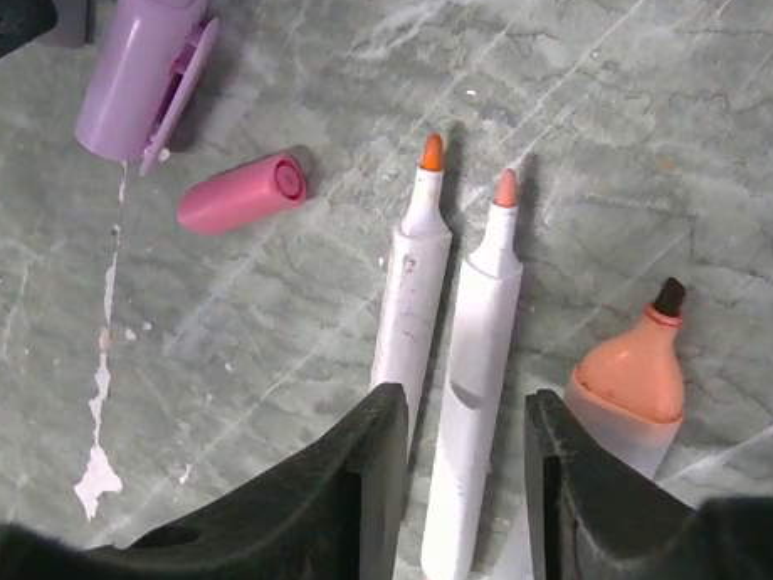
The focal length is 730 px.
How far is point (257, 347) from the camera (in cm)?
19.4
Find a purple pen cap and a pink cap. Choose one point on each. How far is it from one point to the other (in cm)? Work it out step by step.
Purple pen cap: pixel (162, 37), depth ≈ 14.5 cm
Pink cap: pixel (259, 189), depth ≈ 16.1 cm
Offset in the image plane ≈ 3.1 cm
Depth offset = 16.1 − 14.5 = 1.6 cm
Straight-line distance = √(offset in the image plane² + depth offset²) = √(3.1² + 1.6²) = 3.5 cm
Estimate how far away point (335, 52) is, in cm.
15.2
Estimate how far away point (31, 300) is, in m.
0.225
